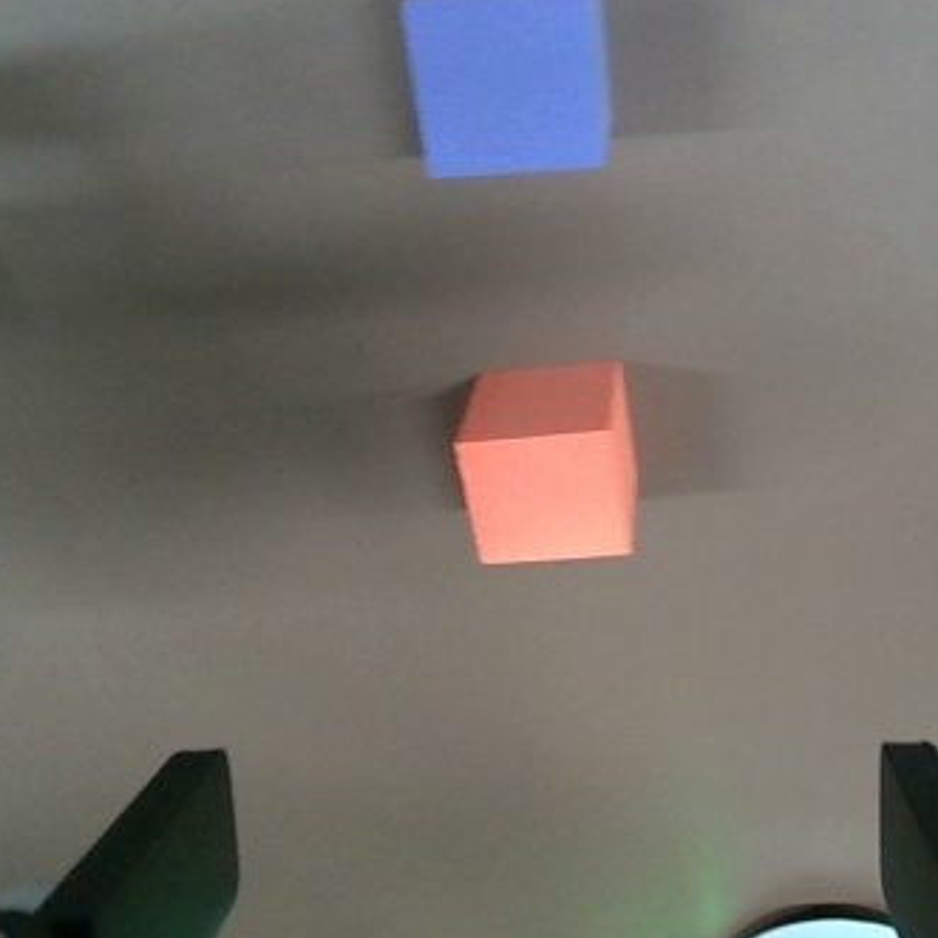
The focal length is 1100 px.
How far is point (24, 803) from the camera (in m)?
0.629
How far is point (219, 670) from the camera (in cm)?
57.1
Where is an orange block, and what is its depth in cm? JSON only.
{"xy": [545, 451], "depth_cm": 42.7}
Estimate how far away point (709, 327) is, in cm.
46.2
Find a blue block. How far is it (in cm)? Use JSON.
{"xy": [505, 41], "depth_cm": 34.9}
